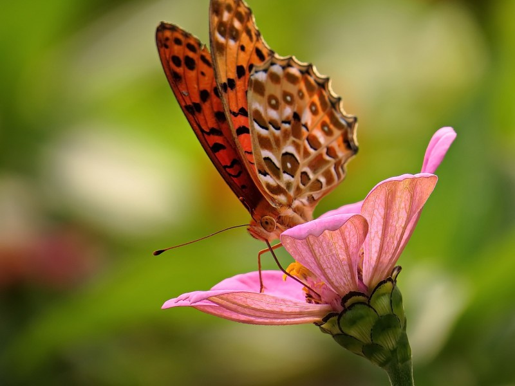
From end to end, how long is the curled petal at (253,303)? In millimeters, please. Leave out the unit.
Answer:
29
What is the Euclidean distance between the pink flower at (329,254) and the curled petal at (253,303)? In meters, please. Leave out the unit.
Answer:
0.016
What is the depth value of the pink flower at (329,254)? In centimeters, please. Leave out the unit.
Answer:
19.7
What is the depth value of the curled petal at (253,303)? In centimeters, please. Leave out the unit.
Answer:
20.0
